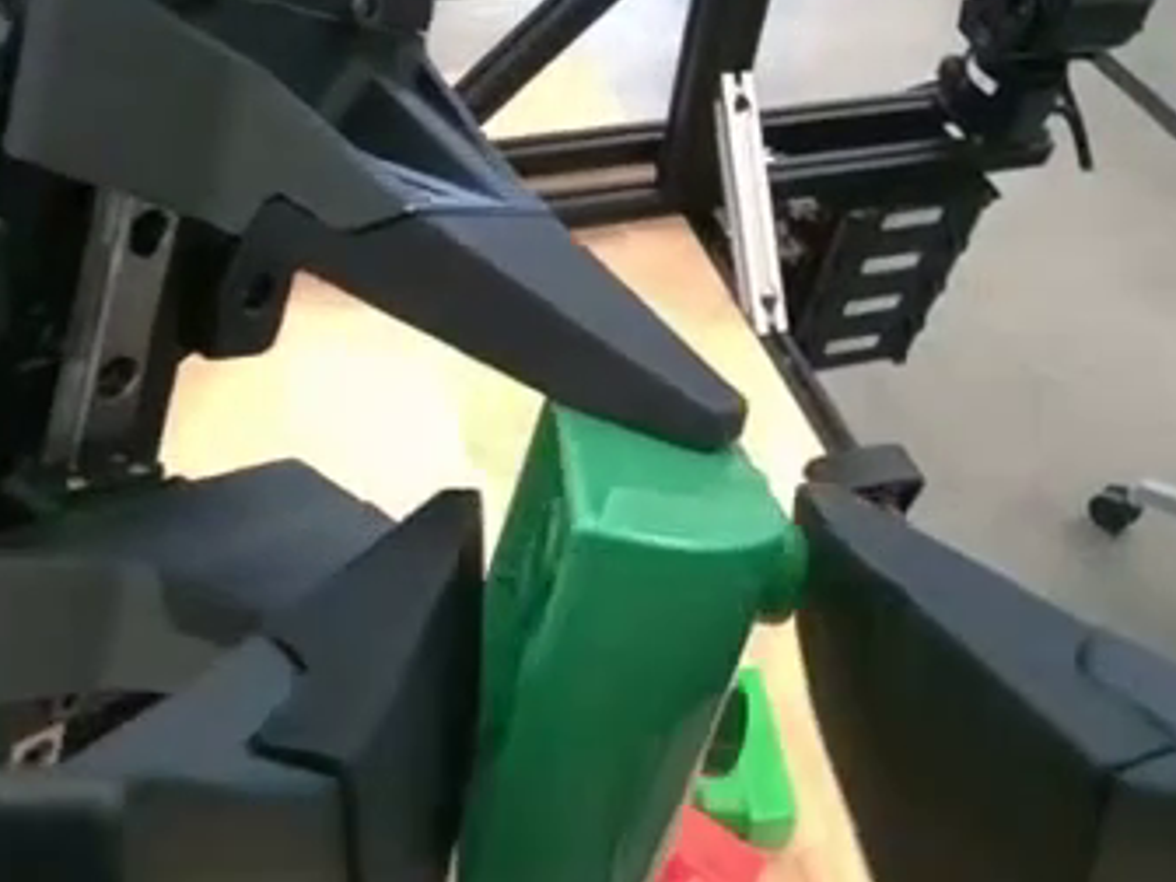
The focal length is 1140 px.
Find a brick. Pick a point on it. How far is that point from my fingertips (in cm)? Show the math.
Where the fingertips would meet: pixel (628, 524), depth ≈ 11.0 cm
Brick: pixel (617, 631), depth ≈ 8.5 cm
Ahead = object depth - fingertip depth = 8.5 - 11.0 = -2.5 cm
Right of the fingertips ≈ -0.3 cm
Down from the fingertips ≈ 0.4 cm
Total distance = √(ahead² + right² + down²) = √((-2.5)² + (-0.3)² + 0.4²) = 2.5 cm
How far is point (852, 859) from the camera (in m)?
0.45
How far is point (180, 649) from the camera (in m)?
0.13
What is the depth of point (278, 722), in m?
0.06
